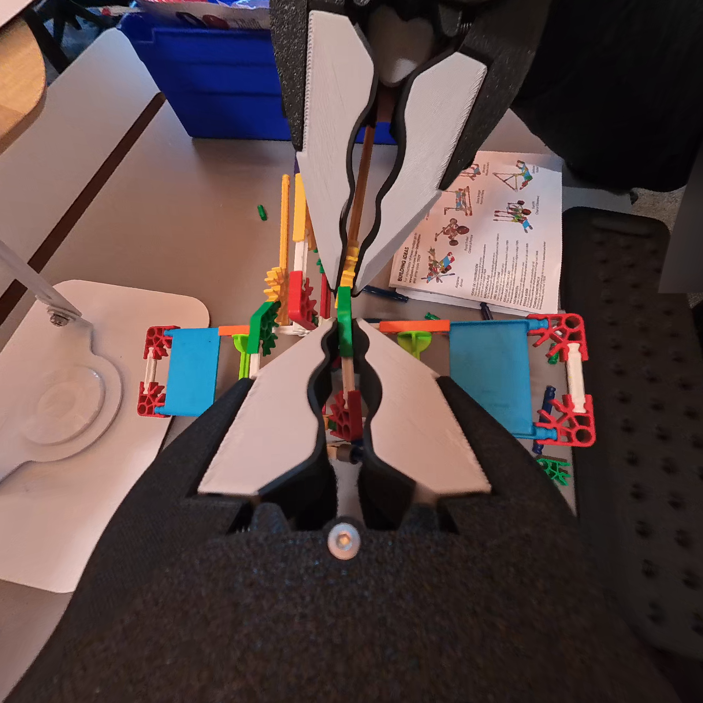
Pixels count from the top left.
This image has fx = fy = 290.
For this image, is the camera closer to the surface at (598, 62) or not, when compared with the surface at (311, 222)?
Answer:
No
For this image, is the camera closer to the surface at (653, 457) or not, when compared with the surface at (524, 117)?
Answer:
Yes
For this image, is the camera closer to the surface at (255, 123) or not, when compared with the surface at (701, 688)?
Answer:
No
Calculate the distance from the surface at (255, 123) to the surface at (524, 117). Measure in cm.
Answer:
28.3 cm
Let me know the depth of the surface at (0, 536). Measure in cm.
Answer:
20.3 cm
